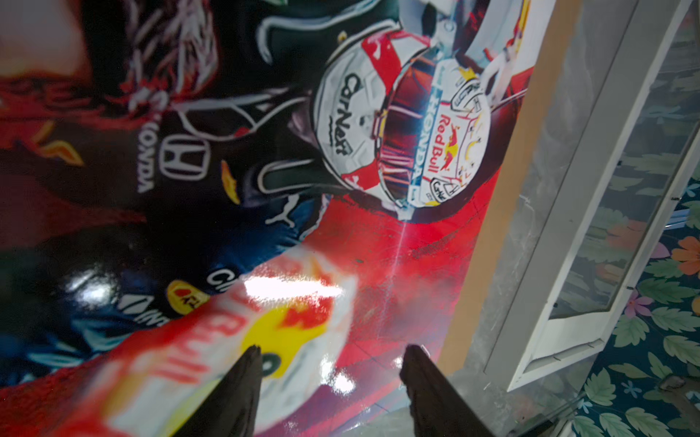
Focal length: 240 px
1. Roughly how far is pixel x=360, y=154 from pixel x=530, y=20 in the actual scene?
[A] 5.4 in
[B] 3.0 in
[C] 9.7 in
[A]
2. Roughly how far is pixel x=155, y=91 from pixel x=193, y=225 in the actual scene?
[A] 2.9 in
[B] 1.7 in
[B]
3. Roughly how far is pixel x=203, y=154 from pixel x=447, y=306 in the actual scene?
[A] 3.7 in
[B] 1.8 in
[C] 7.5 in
[C]
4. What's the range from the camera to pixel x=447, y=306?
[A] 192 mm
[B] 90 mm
[A]
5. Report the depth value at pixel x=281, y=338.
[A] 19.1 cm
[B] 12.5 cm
[B]
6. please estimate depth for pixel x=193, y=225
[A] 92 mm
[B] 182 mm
[A]
